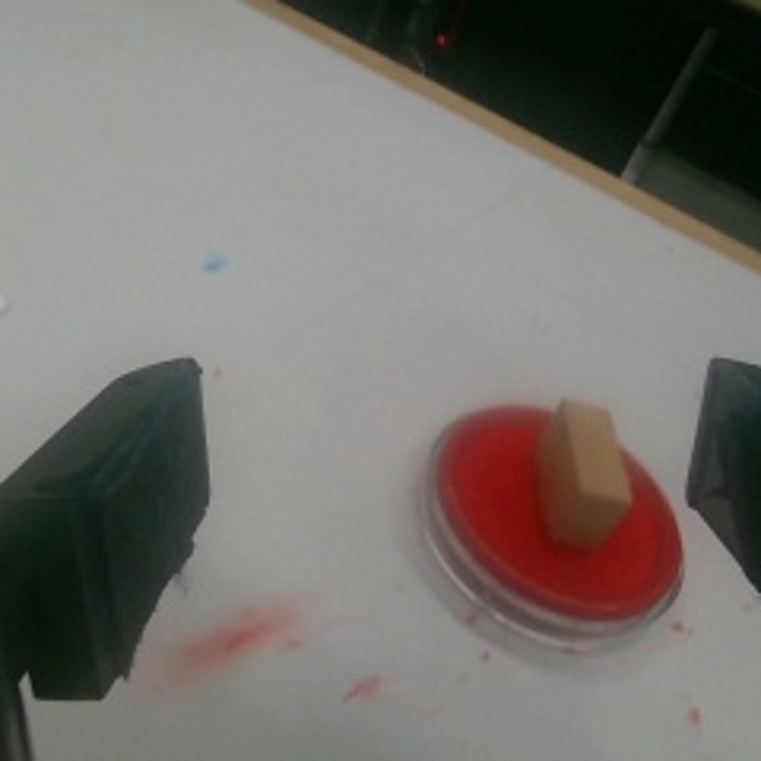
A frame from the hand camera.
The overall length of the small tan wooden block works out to 0.039 m.
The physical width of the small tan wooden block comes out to 0.023 m.
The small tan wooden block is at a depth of 0.179 m.
